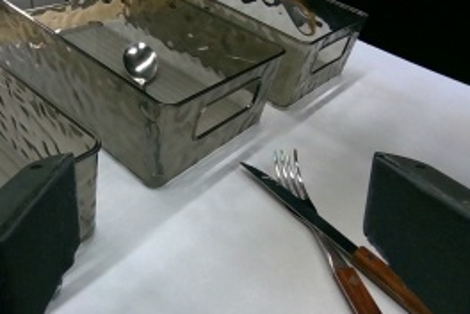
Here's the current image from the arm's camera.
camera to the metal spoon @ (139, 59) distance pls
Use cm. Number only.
39
